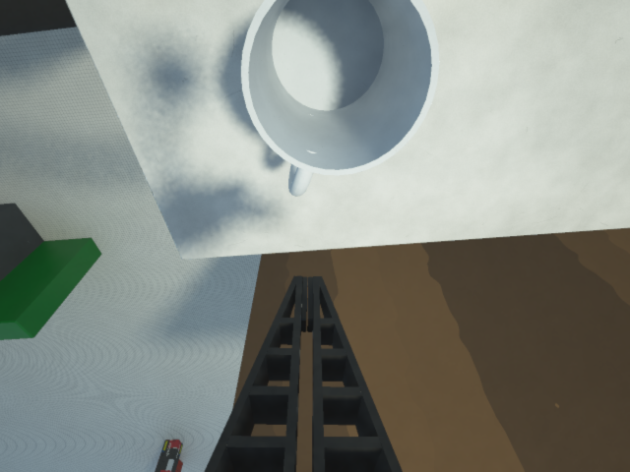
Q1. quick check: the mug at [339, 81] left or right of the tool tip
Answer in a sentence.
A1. To center on the mug at [339, 81], the arm must translate right.

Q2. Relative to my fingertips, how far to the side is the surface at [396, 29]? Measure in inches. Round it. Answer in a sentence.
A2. Centering the tool tip on the surface at [396, 29] calls for a sideways translation of 2 inches to the right.

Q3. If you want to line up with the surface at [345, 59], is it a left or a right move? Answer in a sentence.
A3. The lateral correction needed for the surface at [345, 59] is to the right.

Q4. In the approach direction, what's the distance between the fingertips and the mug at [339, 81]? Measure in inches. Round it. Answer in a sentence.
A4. The mug at [339, 81] lies ahead of the gripper tips, along the gripper axis, by 6 inches.

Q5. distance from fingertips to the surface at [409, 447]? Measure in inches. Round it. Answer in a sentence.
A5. The surface at [409, 447] is located 17 inches from the end effector's fingertips.

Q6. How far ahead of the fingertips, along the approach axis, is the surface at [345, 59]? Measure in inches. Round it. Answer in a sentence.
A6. Along the gripper's pointing direction, the surface at [345, 59] lies ahead of the fingertips by 6 inches.

